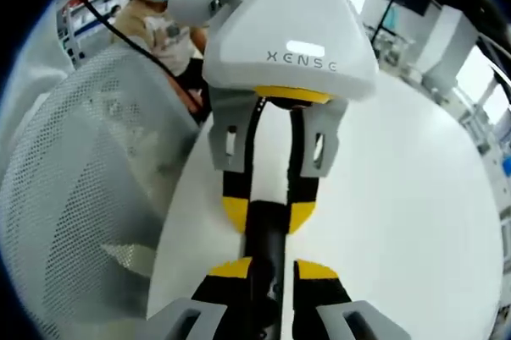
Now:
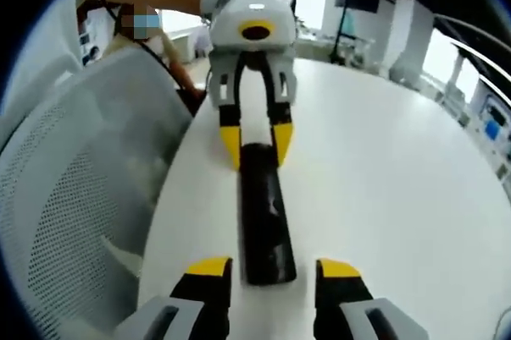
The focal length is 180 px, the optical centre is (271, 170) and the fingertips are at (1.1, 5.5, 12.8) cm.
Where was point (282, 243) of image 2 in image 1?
[274, 323]
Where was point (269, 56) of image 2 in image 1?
[306, 109]
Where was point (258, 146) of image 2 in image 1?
[270, 205]
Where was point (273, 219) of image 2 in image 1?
[269, 302]
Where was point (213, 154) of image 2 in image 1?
[215, 204]
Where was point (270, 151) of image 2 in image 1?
[282, 215]
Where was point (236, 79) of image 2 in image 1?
[249, 132]
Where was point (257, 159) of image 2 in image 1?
[266, 225]
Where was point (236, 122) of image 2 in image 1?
[243, 190]
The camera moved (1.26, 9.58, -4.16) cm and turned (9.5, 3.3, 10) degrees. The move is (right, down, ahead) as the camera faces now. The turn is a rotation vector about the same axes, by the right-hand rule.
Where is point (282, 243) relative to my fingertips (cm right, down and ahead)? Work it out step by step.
Match in image 1: (274, 323)
Lens distortion: too large to triangulate
Depth by eye ≈ 13.6 cm
Right of the camera ≈ 0.9 cm
Down from the camera ≈ 5.8 cm
From the fingertips = (right, down, depth) - fingertips = (0.9, 5.8, 13.6) - (1.1, 5.5, 12.8) = (-0.2, 0.3, 0.8) cm
Would the fingertips close on that exact spot? maybe
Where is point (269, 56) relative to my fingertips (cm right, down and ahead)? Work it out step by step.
Match in image 1: (306, 109)
Lens distortion: too large to triangulate
Depth by eye ≈ 16.3 cm
Right of the camera ≈ -0.2 cm
Down from the camera ≈ -12.3 cm
From the fingertips = (right, down, depth) - fingertips = (-0.2, -12.3, 16.3) - (1.1, 5.5, 12.8) = (-1.3, -17.8, 3.5) cm
Would the fingertips close on that exact spot? no
